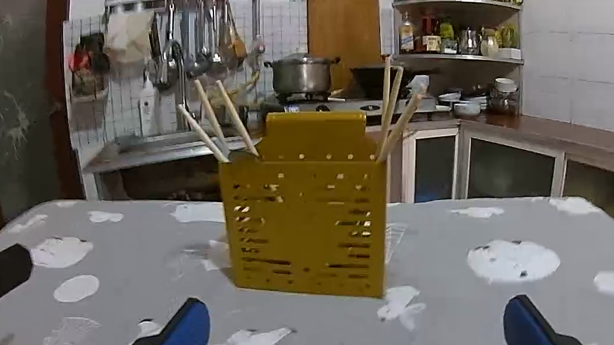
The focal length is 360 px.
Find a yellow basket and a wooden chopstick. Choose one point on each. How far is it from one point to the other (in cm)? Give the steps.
Yellow basket: at (306, 206), depth ≈ 31.3 cm
Wooden chopstick: at (222, 159), depth ≈ 31.0 cm
Gap across the image ≈ 8.8 cm
Depth gap = 31.3 − 31.0 = 0.3 cm
Distance = √(gap across the image² + depth gap²) = √(8.8² + 0.3²) = 8.8 cm
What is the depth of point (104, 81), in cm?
125.9
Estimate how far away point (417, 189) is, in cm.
158.2
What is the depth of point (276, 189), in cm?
31.1
